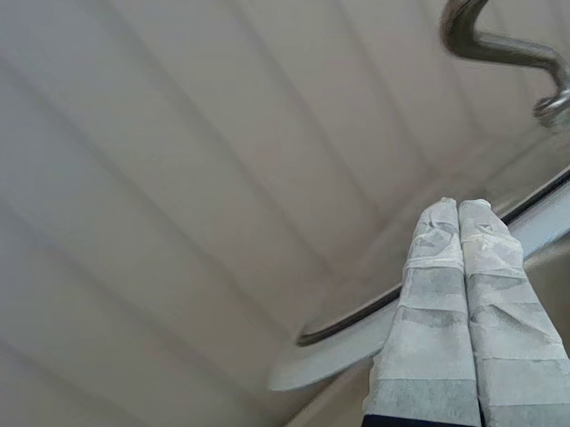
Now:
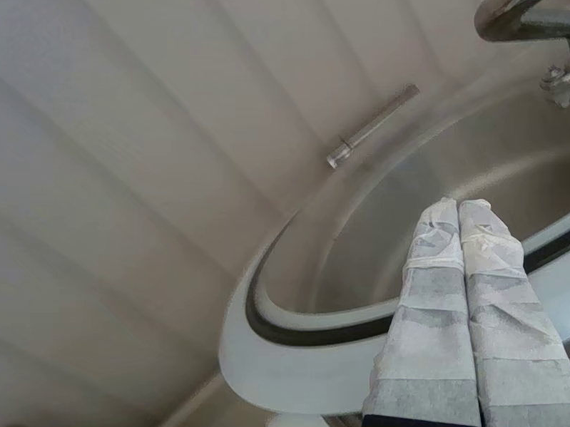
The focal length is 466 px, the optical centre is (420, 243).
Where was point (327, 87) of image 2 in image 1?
[387, 164]
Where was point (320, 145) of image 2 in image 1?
[378, 214]
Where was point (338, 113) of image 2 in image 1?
[395, 186]
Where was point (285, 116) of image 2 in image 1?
[349, 191]
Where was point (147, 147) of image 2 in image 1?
[230, 221]
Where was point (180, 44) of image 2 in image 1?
[265, 133]
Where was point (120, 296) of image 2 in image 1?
[195, 353]
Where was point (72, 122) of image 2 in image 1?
[171, 202]
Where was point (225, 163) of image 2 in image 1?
[295, 233]
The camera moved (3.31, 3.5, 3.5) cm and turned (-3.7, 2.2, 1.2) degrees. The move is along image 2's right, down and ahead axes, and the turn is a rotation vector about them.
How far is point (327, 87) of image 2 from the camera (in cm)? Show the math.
In image 1: (387, 164)
Lens distortion: small
With the camera's turn undone = (387, 164) rotated by (3.7, -2.2, -1.2) degrees = (366, 133)
Parallax in y = 133 - 87 = 46 px
Pixels from centre = 133 - 243 = -110 px
Depth = (focal length · move down - pixels from centre · move ahead) / parallax = (466 · 3.5 - (-110) · 3.5) / 46 = (1631 - (-385)) / 46 = 2016 / 46 = 43.8 cm
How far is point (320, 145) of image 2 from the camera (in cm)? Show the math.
In image 1: (378, 214)
Lens distortion: small
With the camera's turn undone = (378, 214) rotated by (3.7, -2.2, -1.2) degrees = (359, 185)
Parallax in y = 185 - 145 = 40 px
Pixels from centre = 185 - 243 = -58 px
Depth = (focal length · move down - pixels from centre · move ahead) / parallax = (466 · 3.5 - (-58) · 3.5) / 40 = (1631 - (-203)) / 40 = 1834 / 40 = 45.9 cm
